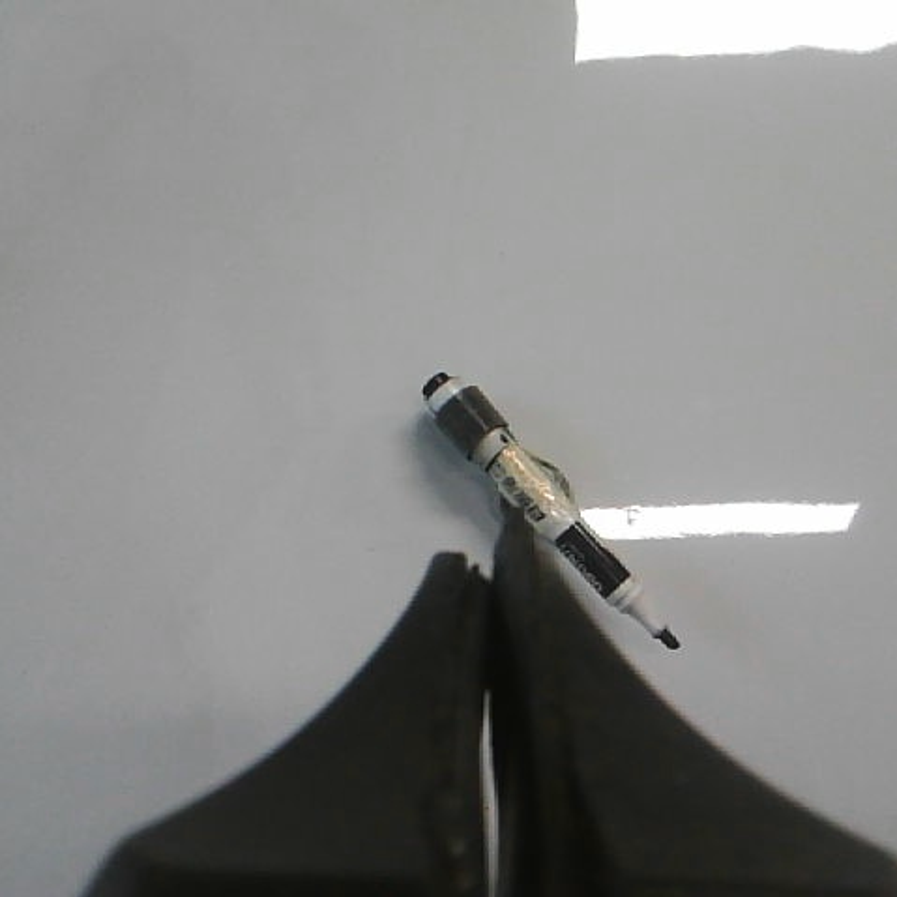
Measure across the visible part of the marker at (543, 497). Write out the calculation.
Physical size: about 13.6 cm
Edge pixels: (431, 379), (677, 638)
Apparent size = sqrt((677 - 431)^2 + (638 - 379)^2) = 357 px
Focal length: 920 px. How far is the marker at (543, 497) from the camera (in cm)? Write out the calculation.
Depth = focal length * physical size / apparent size = 920 * 13.6 / 357 = 35.0 cm
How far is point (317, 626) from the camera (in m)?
0.362
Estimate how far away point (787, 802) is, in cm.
6.7
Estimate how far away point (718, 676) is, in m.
0.359
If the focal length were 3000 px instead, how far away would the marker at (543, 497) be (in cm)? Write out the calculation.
Depth = focal length * physical size / apparent size = 3000 * 13.6 / 357 = 114.3 cm
